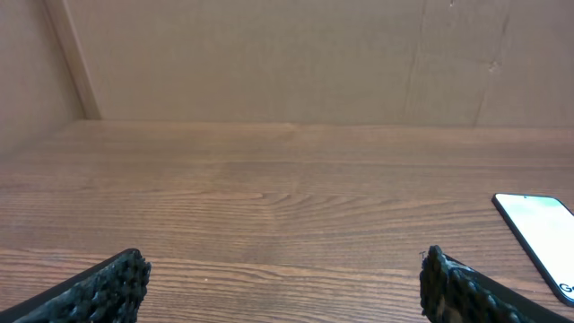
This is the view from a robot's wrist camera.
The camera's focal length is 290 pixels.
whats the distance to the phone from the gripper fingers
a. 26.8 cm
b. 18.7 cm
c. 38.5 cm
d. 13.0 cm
c
